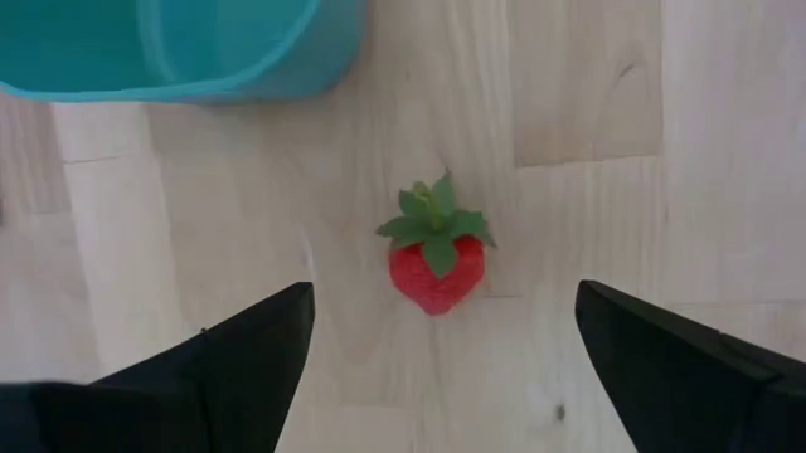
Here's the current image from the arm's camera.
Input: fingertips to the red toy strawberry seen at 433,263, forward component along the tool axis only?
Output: About 1.1 cm.
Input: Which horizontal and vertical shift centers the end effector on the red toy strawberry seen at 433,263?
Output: Needs 0.2 cm to the left and 0.5 cm up to point at the red toy strawberry seen at 433,263.
